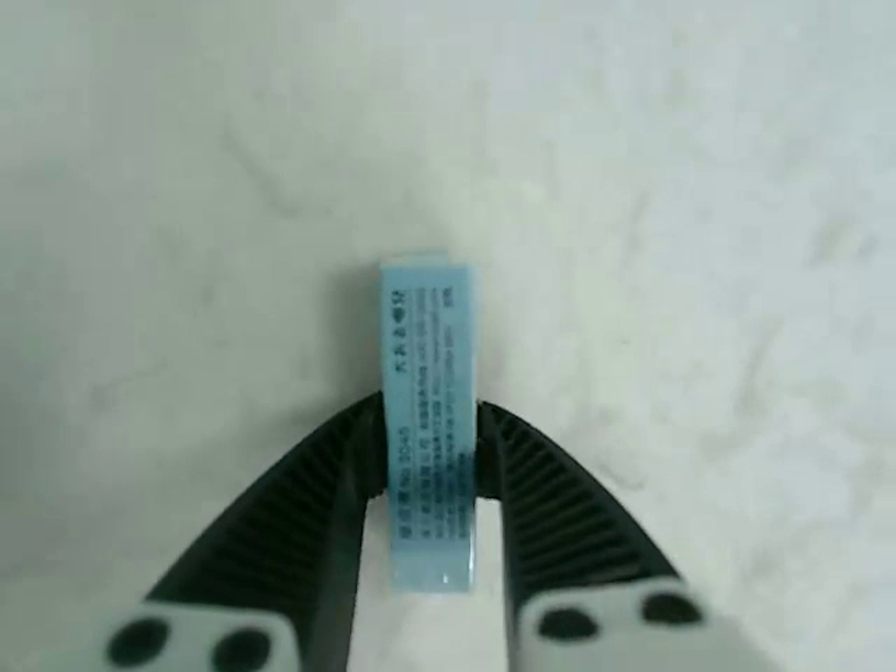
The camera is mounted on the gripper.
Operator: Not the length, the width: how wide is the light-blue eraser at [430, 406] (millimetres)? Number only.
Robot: 17
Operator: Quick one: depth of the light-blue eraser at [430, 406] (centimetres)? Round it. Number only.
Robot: 12
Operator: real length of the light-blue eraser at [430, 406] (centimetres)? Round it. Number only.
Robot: 7
